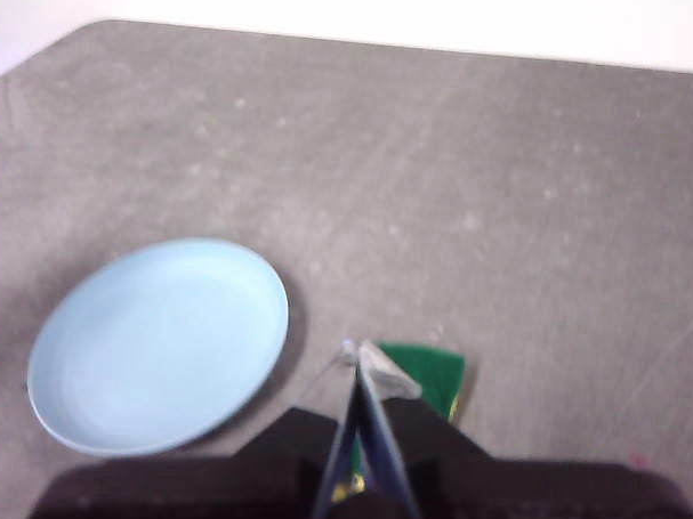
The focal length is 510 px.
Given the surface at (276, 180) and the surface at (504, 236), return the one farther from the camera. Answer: the surface at (276, 180)
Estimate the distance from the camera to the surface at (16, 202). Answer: 58.9 cm
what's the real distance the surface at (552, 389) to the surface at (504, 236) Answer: 15.6 cm
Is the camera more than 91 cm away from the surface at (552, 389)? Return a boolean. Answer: false
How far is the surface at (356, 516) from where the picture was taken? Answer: 8.3 cm
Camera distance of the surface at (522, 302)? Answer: 42.1 cm
